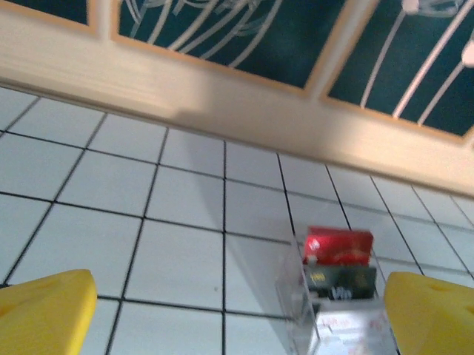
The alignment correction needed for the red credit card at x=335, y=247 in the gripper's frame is 104 millimeters right and 132 millimeters down.
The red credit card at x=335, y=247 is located 245 millimeters from the end effector's fingertips.
